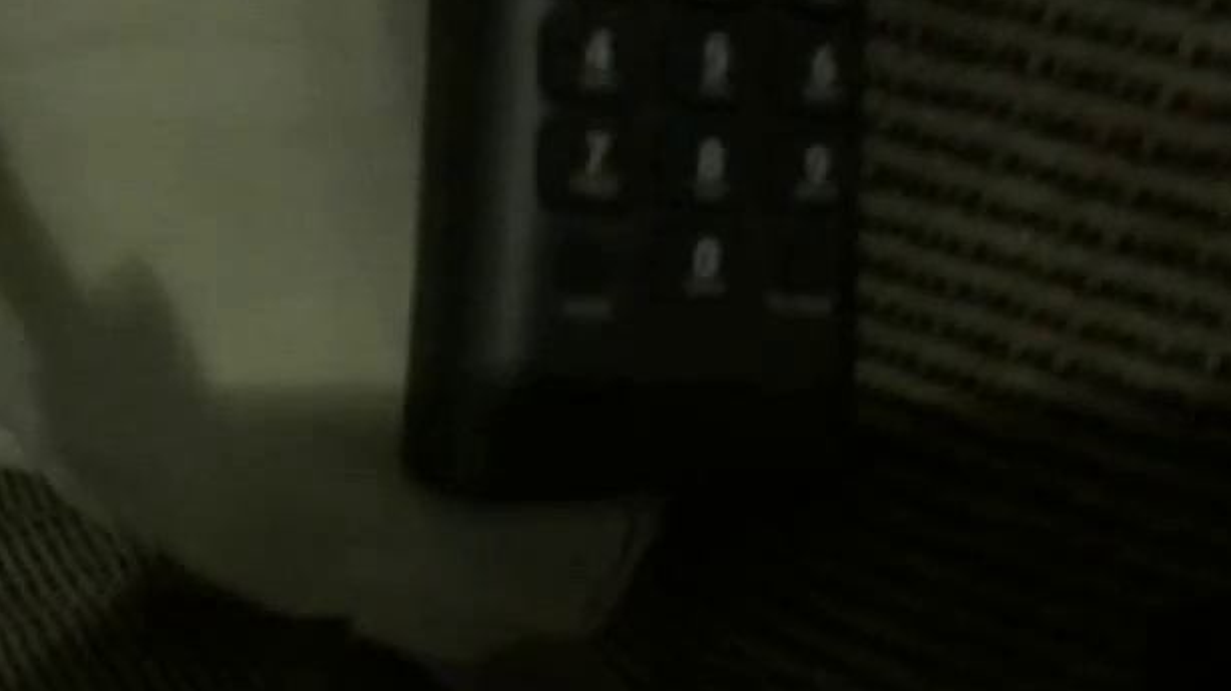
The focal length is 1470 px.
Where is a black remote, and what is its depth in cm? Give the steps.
Location: (676, 127)
Endpoints: (422, 120), (860, 138)
Apparent size = sqrt((860 - 422)^2 + (138 - 120)^2) = 438 px
Real size ≈ 5.0 cm
Distance from the camera = focal length * real size / apparent size = 1470 * 5.0 / 438 = 16.8 cm
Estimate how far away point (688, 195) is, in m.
0.160
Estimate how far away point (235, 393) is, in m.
0.174
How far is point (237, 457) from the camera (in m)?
0.179
